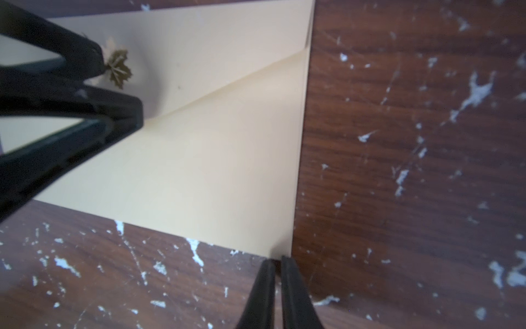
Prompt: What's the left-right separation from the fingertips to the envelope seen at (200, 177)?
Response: 3.6 cm left

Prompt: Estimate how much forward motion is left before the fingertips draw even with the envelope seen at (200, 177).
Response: 2.3 cm

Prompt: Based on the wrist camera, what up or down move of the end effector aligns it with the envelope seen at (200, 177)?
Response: 3.8 cm up

